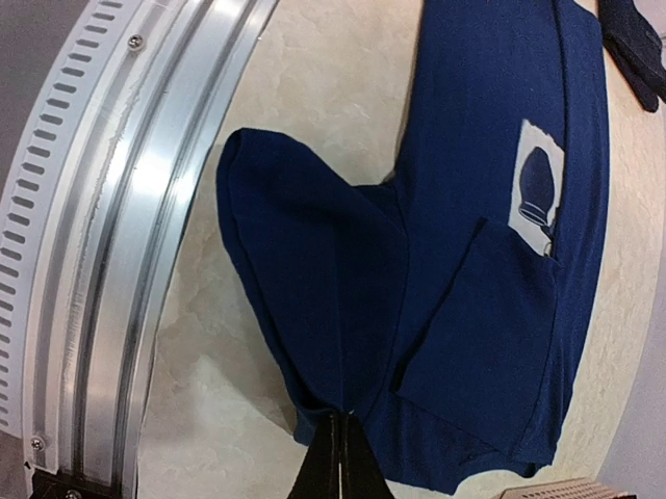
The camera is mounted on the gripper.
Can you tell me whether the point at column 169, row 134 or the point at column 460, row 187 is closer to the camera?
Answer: The point at column 169, row 134
